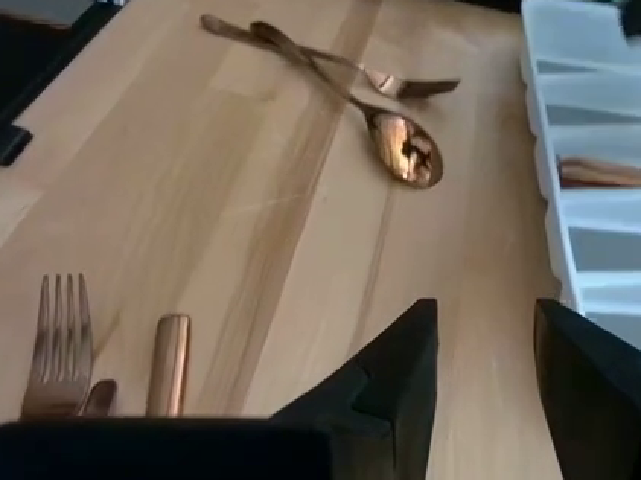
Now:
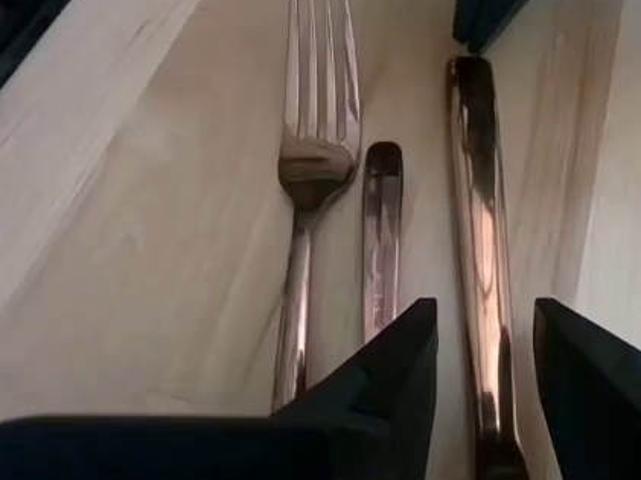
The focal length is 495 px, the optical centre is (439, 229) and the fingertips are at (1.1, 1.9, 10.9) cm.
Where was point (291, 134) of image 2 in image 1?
[38, 379]
